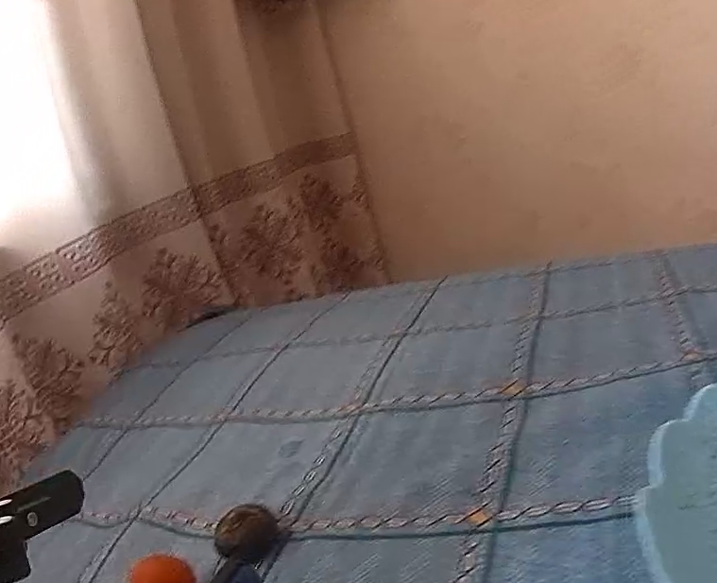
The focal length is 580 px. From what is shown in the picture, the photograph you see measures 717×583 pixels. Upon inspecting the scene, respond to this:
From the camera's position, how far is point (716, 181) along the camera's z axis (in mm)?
1044

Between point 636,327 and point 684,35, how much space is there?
900 millimetres

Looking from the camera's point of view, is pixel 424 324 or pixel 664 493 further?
pixel 424 324

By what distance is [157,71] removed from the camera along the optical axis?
804mm

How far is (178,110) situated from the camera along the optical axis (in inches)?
33.00

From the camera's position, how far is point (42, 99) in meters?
0.669

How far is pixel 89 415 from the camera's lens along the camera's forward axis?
1.921ft

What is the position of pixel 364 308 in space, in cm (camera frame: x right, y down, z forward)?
(0.6, 1.9, 65.2)

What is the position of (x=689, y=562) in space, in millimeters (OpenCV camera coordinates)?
(107, 87, 152)

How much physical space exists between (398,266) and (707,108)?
796 mm

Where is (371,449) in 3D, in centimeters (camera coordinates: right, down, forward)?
(0.8, 10.5, 38.1)

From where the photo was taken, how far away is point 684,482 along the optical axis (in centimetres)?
18.9

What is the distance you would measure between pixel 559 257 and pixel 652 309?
0.841 m

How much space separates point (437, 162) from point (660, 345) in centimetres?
96.3

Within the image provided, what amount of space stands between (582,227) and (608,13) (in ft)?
1.574

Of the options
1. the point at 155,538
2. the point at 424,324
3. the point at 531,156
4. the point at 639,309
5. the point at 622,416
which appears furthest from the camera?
the point at 531,156

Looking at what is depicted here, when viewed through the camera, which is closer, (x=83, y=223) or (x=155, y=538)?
(x=155, y=538)

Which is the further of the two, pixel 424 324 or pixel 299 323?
pixel 299 323

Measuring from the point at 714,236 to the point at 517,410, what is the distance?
985 mm

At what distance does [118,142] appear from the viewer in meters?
0.774

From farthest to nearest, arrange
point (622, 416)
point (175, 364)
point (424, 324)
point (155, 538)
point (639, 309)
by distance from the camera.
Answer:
1. point (175, 364)
2. point (424, 324)
3. point (639, 309)
4. point (155, 538)
5. point (622, 416)

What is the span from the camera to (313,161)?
1.297m

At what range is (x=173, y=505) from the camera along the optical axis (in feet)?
1.242
